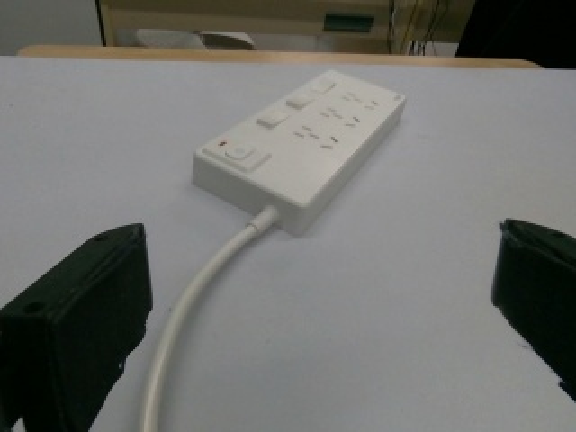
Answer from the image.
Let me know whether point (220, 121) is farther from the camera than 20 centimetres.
yes
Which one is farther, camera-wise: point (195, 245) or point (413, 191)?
point (413, 191)
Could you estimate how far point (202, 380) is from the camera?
roughly 16.9 centimetres
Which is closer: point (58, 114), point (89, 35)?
point (58, 114)
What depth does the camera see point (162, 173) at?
roughly 27.3 centimetres
